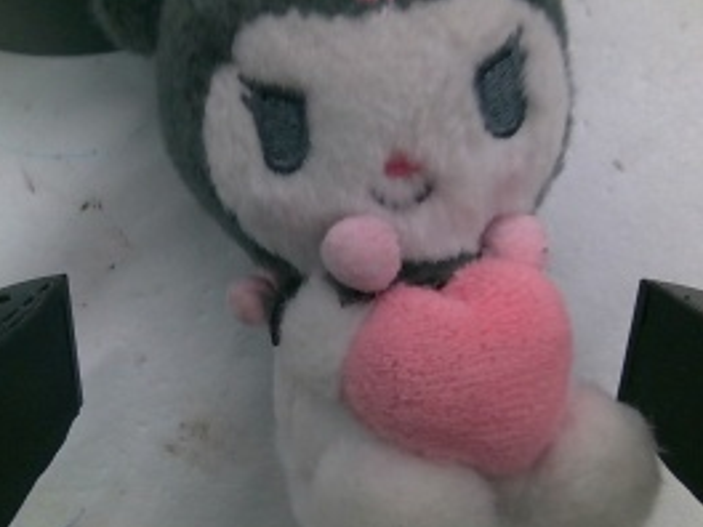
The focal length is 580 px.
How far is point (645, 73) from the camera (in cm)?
11.8
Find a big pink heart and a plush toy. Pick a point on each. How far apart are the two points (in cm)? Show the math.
Big pink heart: at (462, 352), depth ≈ 6.6 cm
Plush toy: at (363, 67), depth ≈ 6.8 cm
Offset in the image plane ≈ 3.5 cm
Depth offset = 6.8 - 6.6 = 0.2 cm
Total distance = sqrt(offset in the image plane^2 + depth offset^2) = sqrt(3.5^2 + 0.2^2) = 3.5 cm
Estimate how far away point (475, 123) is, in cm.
7.1
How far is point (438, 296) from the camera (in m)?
0.070
